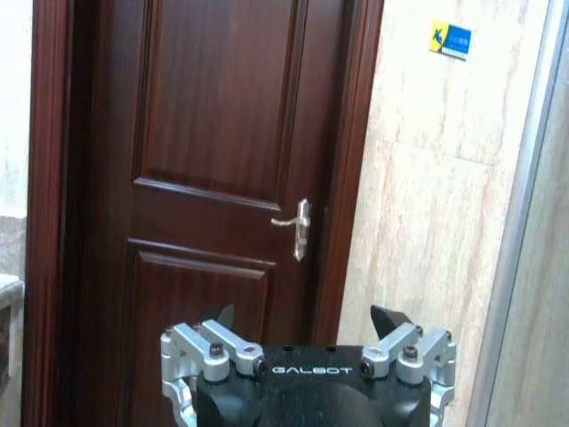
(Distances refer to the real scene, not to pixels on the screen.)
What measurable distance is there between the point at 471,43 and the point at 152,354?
116.8 cm

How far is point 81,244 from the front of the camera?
0.801 m

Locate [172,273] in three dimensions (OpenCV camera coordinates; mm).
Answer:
(-353, 127, 866)

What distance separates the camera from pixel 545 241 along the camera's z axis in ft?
2.768

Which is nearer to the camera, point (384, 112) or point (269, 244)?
point (384, 112)

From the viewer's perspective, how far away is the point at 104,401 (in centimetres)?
88.0

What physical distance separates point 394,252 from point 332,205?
0.220 meters

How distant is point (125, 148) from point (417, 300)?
0.919 m

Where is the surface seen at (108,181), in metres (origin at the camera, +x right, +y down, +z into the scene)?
(-0.519, -0.078, 0.817)

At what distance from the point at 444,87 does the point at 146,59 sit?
0.847 meters

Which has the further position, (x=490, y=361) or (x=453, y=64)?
(x=490, y=361)

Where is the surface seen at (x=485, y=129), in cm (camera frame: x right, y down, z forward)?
(57.7, -19.5, 85.1)

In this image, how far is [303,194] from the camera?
2.930 ft

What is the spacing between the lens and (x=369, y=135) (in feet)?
2.660

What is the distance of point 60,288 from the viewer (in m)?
0.743

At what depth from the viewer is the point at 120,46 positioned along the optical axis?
2.585ft

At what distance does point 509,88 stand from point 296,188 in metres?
0.663

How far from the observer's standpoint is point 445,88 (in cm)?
82.6

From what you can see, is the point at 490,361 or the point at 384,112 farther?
the point at 490,361

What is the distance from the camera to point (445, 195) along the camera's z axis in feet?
2.809

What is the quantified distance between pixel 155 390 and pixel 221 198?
0.498 m
